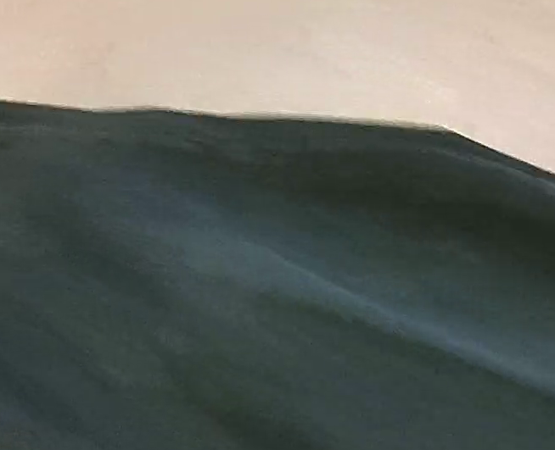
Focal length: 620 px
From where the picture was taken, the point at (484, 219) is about 21.8 centimetres away.
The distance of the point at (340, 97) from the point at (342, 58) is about 3.3 centimetres.
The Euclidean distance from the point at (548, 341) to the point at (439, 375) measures 3.8 centimetres.
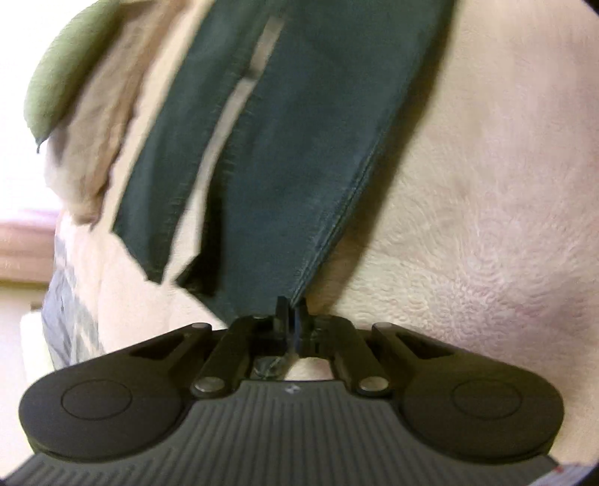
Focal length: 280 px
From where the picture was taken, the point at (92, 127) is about 45.2 centimetres away.
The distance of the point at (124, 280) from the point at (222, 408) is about 43.6 centimetres.
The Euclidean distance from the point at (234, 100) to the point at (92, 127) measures 43.0 centimetres.
